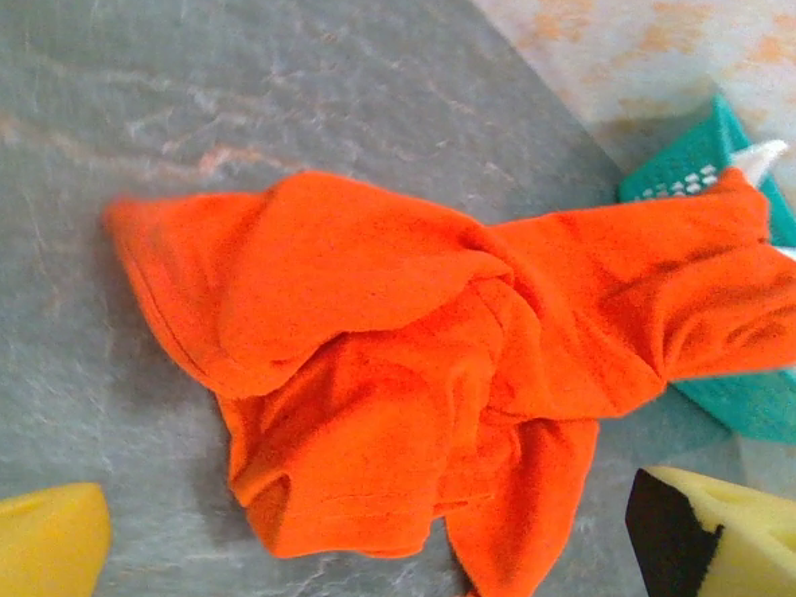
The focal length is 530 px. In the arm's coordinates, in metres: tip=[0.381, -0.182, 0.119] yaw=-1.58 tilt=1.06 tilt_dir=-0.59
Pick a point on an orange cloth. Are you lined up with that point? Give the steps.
Orange cloth: at (414, 363)
Going straight down, the gripper lands at: (136, 502)
Gap right in the image ≈ 0.080 m
Gap up in the image ≈ 0.050 m
Image right, in the arm's axes = (cos(yaw), sin(yaw)) = (cos(-1.58), sin(-1.58)) = (-0.009, -1.000)
Image up, in the arm's axes = (-sin(yaw), cos(yaw)) = (1.000, -0.009)
Move = gap right × image right + gap up × image up = 0.080 × (-0.009, -1.000) + 0.050 × (1.000, -0.009) = (0.049, -0.080) m
Goal = tip + move = (0.381, -0.182) + (0.049, -0.080) = (0.430, -0.262) m
Distance to move = √(0.049² + (-0.080)²) = 0.094 m
Lined up (within 0.02 m)? 0.094 ≥ 0.02, so no
